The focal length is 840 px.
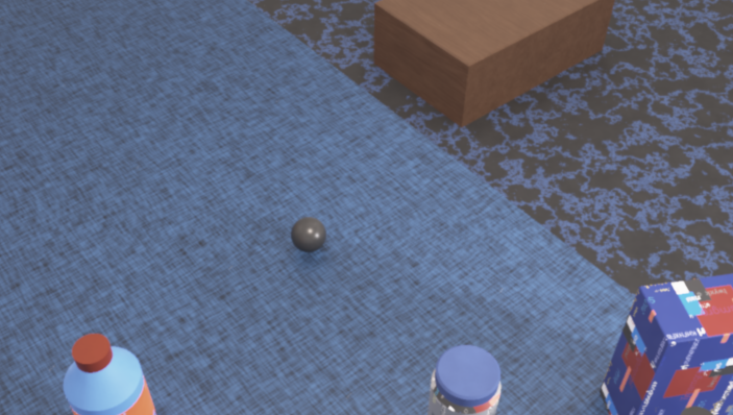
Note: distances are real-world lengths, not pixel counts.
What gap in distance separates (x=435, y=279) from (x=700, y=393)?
11.64 inches

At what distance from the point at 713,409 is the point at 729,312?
12.3cm

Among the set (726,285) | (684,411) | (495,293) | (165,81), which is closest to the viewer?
(684,411)

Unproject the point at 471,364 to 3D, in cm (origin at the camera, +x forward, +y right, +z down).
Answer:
(71.4, 9.0, 13.4)

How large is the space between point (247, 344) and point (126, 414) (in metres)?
0.17

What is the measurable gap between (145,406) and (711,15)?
240.0 centimetres

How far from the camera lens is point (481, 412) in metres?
0.70

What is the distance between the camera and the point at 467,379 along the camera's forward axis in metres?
0.70

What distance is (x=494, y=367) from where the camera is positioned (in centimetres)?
71.2

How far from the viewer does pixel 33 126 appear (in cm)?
108.9

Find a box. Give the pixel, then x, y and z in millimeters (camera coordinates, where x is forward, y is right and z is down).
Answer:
(685, 352), at (675, 257, 117)

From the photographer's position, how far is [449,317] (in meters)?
0.88

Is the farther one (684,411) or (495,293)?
(495,293)

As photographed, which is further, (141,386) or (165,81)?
(165,81)

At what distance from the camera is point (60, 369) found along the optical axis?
82.9cm

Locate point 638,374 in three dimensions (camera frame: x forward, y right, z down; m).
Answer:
(0.722, 0.234, 0.144)

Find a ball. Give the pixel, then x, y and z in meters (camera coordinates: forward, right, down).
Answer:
(309,235), at (0.912, -0.062, 0.030)

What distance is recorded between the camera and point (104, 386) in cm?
68.5

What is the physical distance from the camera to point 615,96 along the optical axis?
232.8 centimetres
